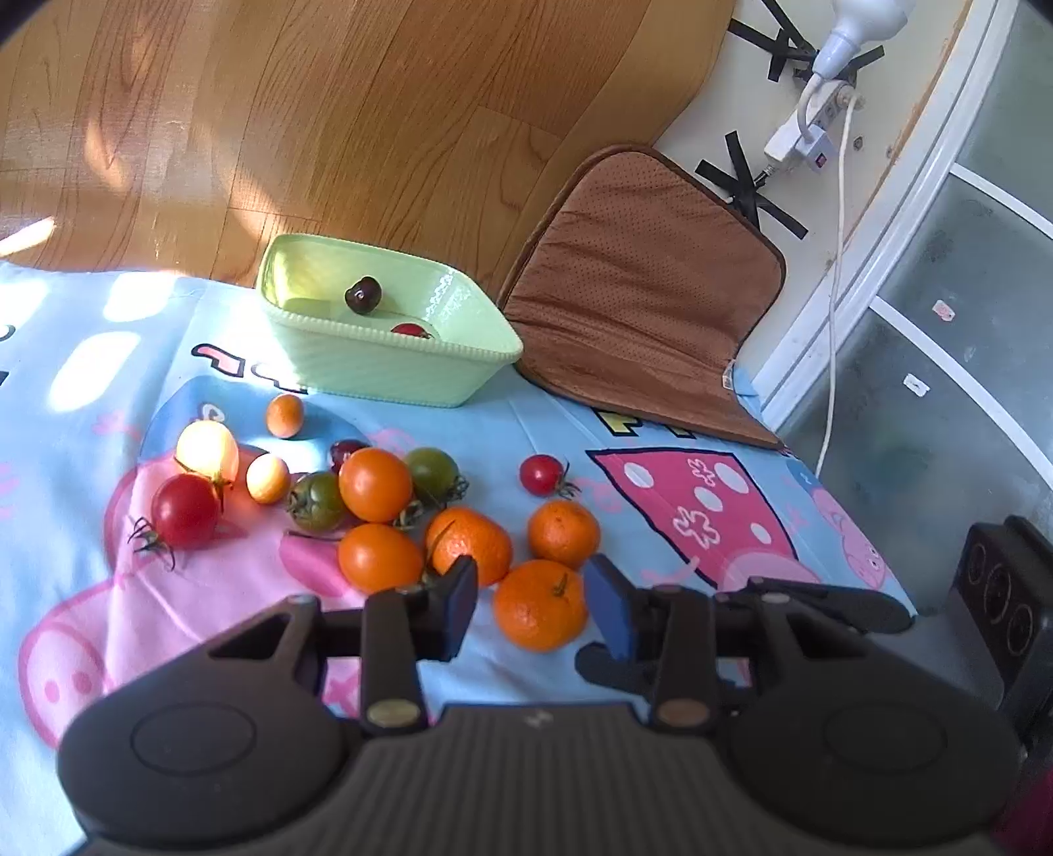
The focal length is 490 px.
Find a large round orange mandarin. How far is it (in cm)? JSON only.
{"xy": [455, 533], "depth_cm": 19.8}
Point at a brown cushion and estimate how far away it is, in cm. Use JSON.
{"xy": [638, 290], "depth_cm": 52.8}
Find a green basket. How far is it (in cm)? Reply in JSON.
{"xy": [341, 351], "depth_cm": 25.3}
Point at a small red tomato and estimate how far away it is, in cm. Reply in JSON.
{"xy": [184, 509], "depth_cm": 14.9}
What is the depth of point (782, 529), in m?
0.409
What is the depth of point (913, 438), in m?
0.551
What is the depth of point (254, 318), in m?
0.295
